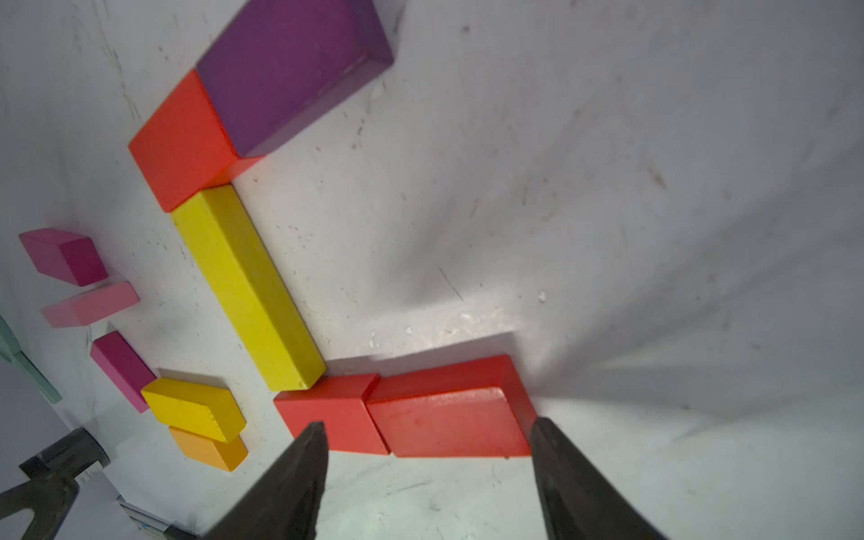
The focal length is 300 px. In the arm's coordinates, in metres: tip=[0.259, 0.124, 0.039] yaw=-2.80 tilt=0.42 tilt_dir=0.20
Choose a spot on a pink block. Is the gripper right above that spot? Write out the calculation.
Pink block: at (88, 304)
Going straight down, the gripper lands at: (444, 402)
Gap right in the picture ~ -0.227 m
Gap up in the picture ~ -0.011 m (as if seen from straight overhead; perspective puts the point's pixel above the landing spot)
Picture right, in the arm's axes = (cos(yaw), sin(yaw)) = (cos(-2.80), sin(-2.80)) = (-0.942, -0.335)
Picture up, in the arm's axes = (-sin(yaw), cos(yaw)) = (0.335, -0.942)
Move = gap right * picture right + gap up * picture up = -0.227 * (-0.942, -0.335) + (-0.011) * (0.335, -0.942) = (0.210, 0.086) m
Target = tip + move = (0.259, 0.124) + (0.210, 0.086) = (0.469, 0.210) m
Distance to move = sqrt(0.210**2 + 0.086**2) = 0.227 m
Lined up (within 0.02 m)? 0.227 >= 0.02, so no
